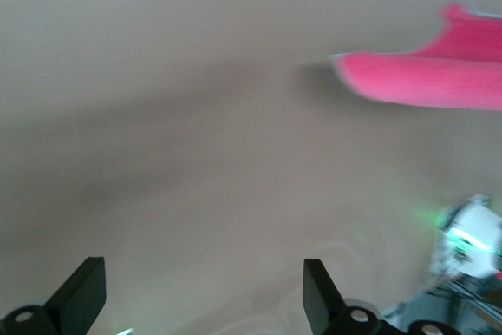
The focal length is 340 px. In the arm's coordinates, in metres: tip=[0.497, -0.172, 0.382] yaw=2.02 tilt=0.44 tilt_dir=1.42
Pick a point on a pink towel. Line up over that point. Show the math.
Pink towel: pixel (454, 73)
Where the gripper would land: (126, 102)
Gap right in the image ≈ 0.216 m
Gap up in the image ≈ 0.072 m
Image right, in the arm's axes = (cos(yaw), sin(yaw)) = (cos(2.02), sin(2.02)) = (-0.434, 0.901)
Image up, in the arm's axes = (-sin(yaw), cos(yaw)) = (-0.901, -0.434)
Move = gap right × image right + gap up × image up = 0.216 × (-0.434, 0.901) + 0.072 × (-0.901, -0.434) = (-0.159, 0.163) m
Target = tip + move = (0.497, -0.172) + (-0.159, 0.163) = (0.338, -0.009) m
Length of the move = √((-0.159)² + 0.163²) = 0.228 m
Lined up before the move (within 0.02 m)? 0.228 ≥ 0.02, so no
